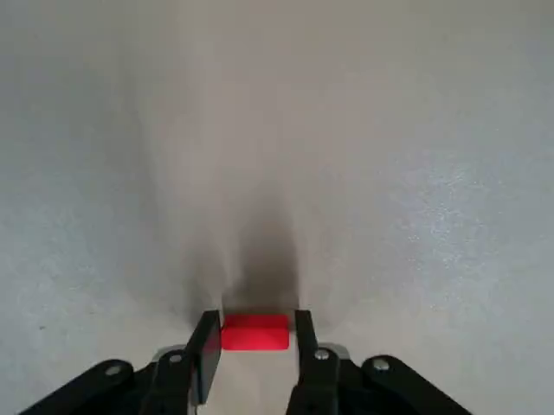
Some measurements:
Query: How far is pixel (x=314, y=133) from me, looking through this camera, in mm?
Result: About 147 mm
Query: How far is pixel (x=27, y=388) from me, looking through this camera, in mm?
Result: About 171 mm
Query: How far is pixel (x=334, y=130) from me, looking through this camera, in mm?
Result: About 147 mm
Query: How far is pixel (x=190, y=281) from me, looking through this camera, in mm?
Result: About 160 mm
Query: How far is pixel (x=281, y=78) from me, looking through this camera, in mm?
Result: About 143 mm
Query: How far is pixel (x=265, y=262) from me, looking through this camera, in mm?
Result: About 158 mm
